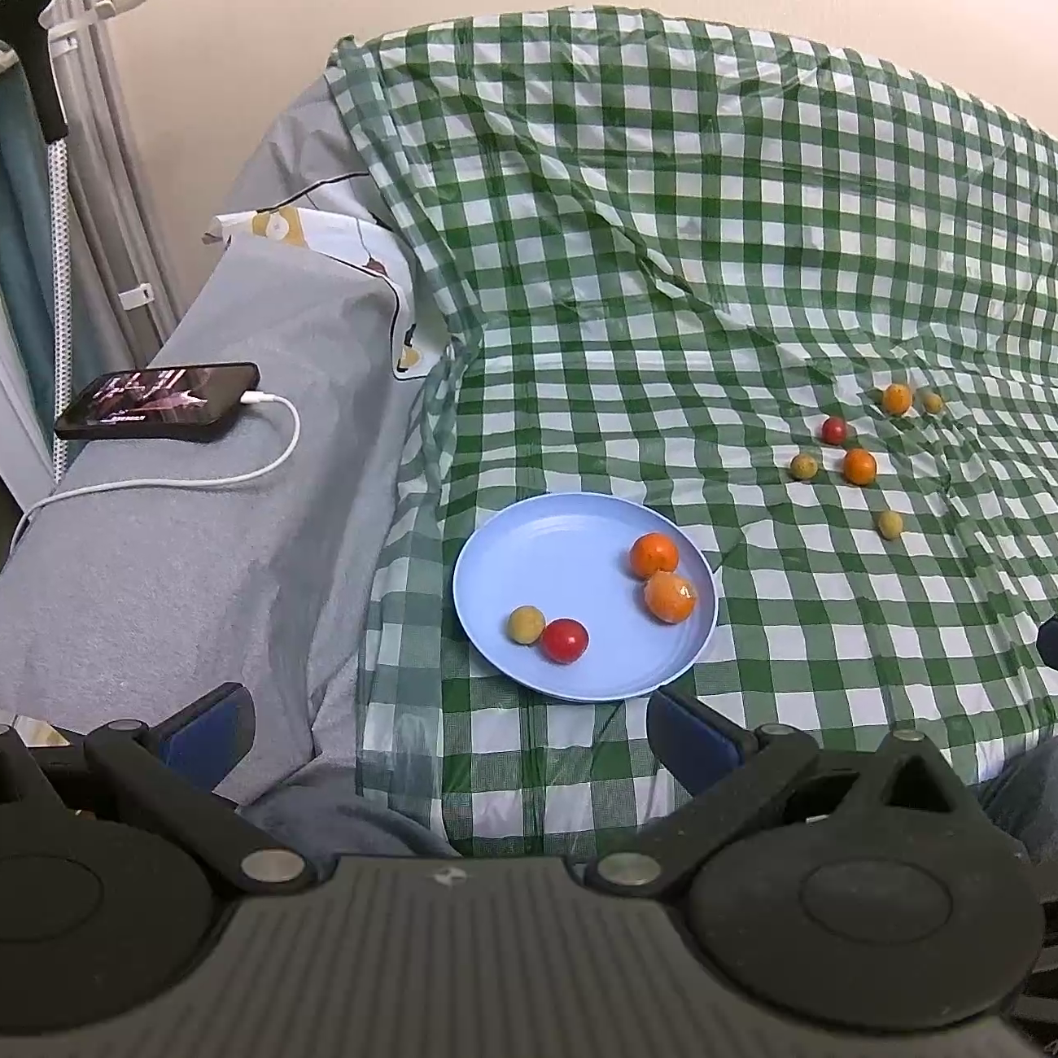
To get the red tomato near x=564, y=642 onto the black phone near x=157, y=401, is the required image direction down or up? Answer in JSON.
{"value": "up"}
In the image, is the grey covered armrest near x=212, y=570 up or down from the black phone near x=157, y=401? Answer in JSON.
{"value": "down"}
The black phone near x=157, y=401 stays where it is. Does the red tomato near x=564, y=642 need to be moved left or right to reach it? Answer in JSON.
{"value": "left"}
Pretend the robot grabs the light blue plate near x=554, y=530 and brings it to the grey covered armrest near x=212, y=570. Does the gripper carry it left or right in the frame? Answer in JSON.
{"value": "left"}
